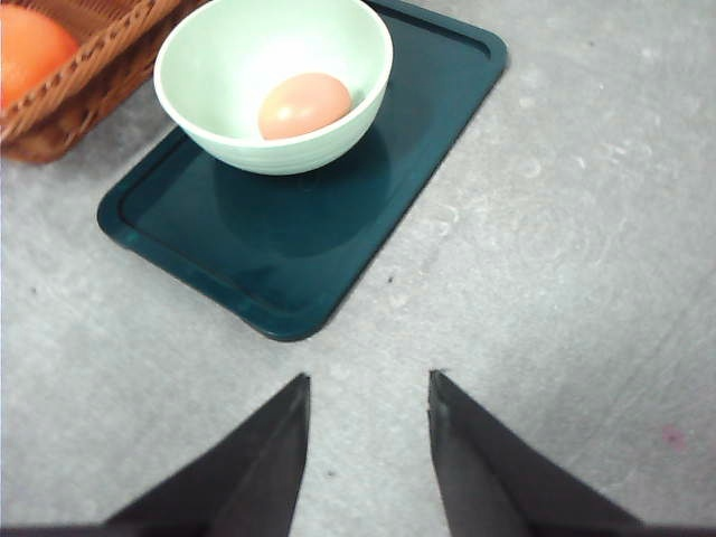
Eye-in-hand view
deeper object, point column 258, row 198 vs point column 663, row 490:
point column 258, row 198
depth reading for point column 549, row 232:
0.296 meters
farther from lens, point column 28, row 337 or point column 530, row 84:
point column 530, row 84
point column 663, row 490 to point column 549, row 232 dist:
0.142 meters
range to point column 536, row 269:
0.286 meters
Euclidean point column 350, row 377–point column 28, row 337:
0.178 meters
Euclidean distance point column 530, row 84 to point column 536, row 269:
0.145 meters
